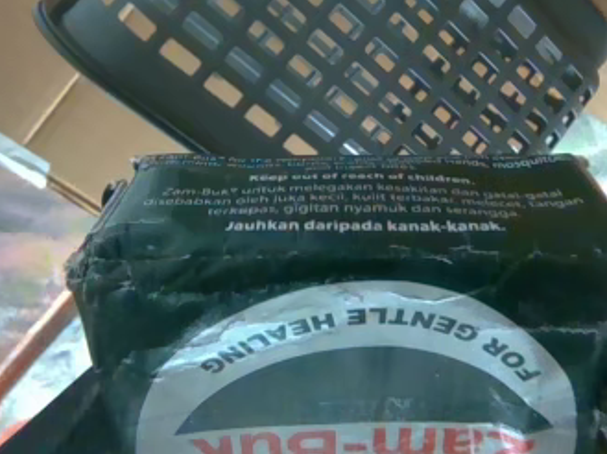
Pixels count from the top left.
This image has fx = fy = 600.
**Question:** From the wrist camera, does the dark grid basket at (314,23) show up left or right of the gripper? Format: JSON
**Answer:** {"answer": "left"}

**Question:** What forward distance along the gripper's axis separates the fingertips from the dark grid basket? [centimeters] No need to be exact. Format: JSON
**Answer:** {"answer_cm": 33}

